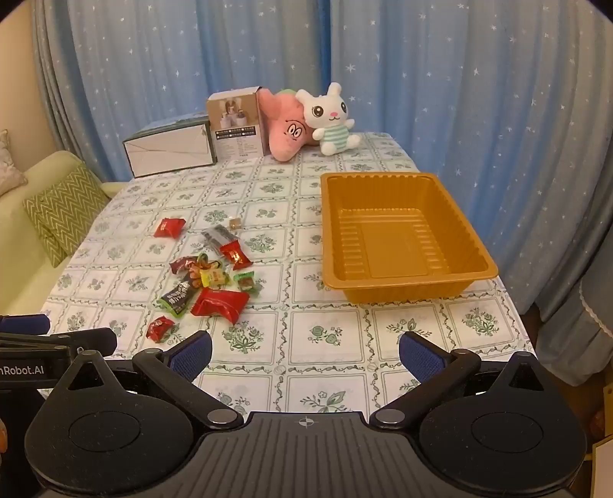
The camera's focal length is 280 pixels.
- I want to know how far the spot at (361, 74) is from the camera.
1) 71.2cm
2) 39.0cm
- 1
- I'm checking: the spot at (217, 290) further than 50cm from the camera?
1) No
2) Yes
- 1
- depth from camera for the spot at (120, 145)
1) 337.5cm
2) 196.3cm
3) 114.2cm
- 3
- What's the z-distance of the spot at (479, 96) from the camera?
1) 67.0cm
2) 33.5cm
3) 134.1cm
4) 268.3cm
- 1
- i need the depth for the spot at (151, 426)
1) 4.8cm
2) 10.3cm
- 1
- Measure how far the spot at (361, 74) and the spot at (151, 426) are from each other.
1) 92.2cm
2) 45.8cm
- 1
